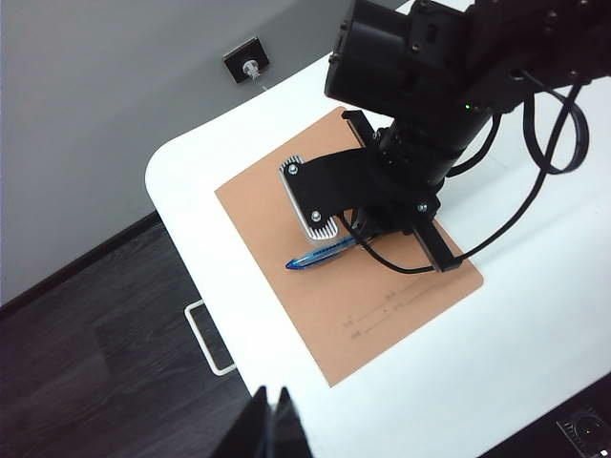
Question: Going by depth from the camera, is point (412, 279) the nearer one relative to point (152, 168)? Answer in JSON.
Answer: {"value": true}

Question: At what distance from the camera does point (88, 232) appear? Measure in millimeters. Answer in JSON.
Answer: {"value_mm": 1194}

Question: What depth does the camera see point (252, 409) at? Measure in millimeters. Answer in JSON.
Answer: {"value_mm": 86}

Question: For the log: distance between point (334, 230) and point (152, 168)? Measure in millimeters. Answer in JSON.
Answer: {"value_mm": 315}

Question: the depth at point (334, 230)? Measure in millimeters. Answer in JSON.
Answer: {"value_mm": 317}

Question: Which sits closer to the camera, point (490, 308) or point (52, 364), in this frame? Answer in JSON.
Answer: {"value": "point (490, 308)"}

